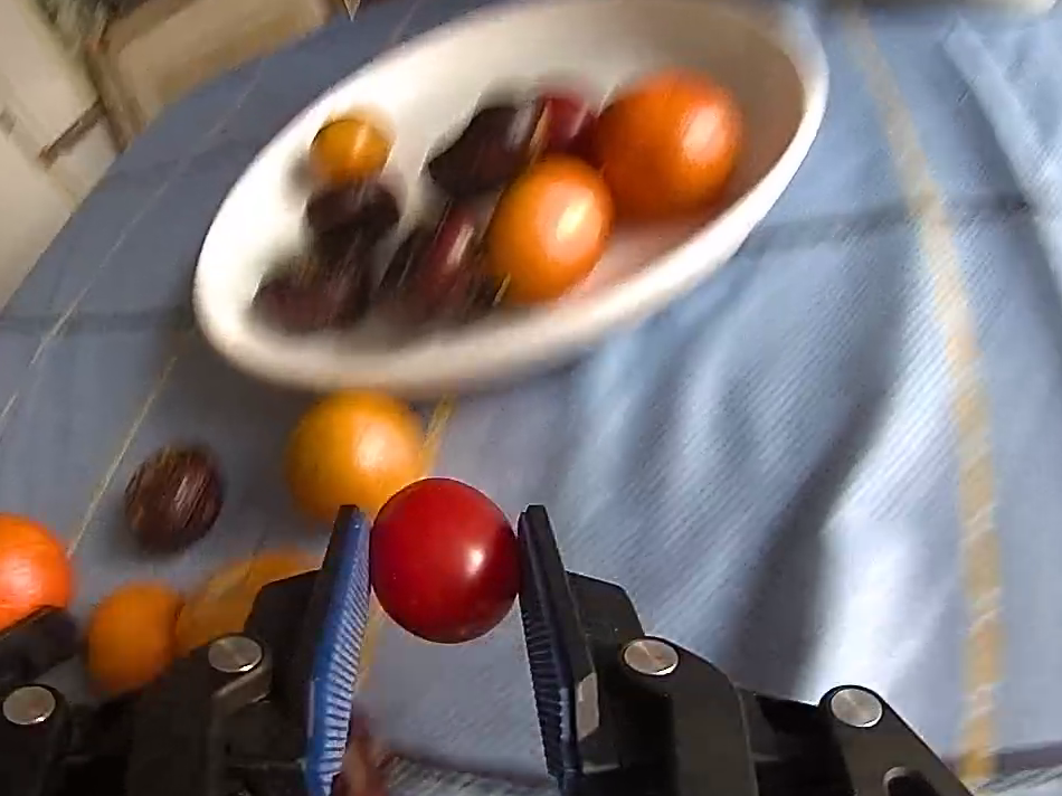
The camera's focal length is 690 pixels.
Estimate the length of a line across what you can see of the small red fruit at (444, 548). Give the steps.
Real size ≈ 2.9 cm
Edge pixels: (444, 477), (444, 644)
Size in pixels = 644 − 477 = 167 px
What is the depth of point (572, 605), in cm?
8.9
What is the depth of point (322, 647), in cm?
8.0
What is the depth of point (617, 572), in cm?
15.5
